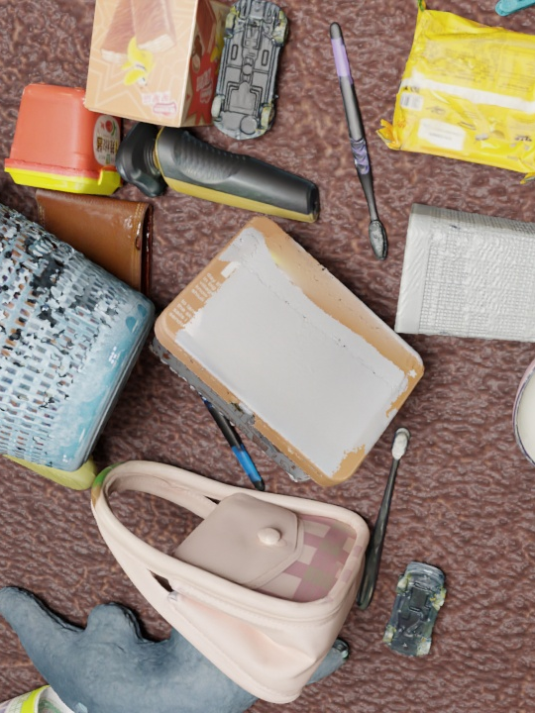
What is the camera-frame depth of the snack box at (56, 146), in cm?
73.2
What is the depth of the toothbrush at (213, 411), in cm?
80.6
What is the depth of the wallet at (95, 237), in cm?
78.7
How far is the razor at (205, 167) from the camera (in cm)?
73.6
